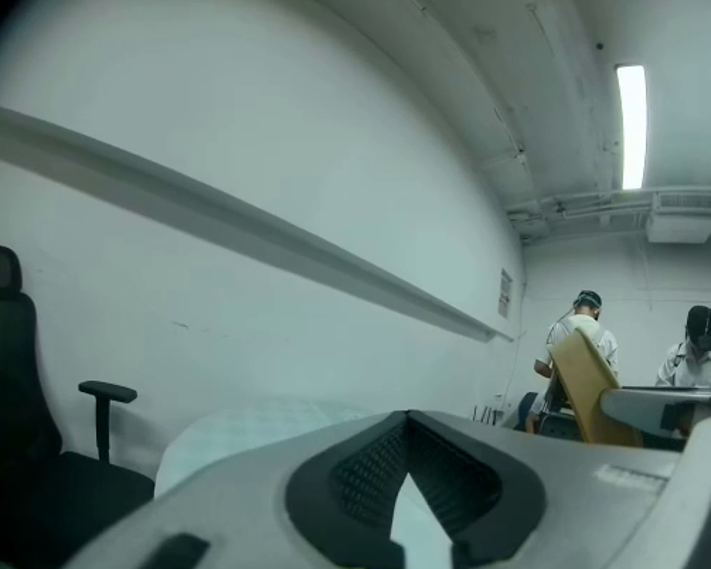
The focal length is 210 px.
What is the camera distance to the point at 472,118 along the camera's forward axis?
1583 mm

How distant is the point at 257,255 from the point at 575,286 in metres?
3.58

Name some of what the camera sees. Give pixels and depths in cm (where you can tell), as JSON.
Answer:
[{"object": "container", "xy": [587, 381]}, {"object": "counter", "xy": [245, 423], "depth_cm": 63.2}]

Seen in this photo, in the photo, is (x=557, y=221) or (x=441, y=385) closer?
(x=441, y=385)

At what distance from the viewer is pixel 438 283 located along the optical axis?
4.987 ft

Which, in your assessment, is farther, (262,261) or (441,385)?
(441,385)

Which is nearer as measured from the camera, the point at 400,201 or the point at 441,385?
the point at 400,201

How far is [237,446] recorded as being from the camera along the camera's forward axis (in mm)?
486

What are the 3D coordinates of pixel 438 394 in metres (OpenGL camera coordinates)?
(0.734, -1.003, -1.684)

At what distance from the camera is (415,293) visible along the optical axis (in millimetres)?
1535

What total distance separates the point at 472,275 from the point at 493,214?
1043mm

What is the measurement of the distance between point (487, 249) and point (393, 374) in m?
1.71

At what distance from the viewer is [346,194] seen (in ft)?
3.68

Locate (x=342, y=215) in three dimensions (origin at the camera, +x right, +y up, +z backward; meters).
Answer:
(-0.074, 0.354, -1.104)

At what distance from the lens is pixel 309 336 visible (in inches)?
44.38

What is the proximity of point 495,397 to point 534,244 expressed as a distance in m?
2.56

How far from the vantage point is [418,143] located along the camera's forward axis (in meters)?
1.48

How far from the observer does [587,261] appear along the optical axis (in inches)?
76.01
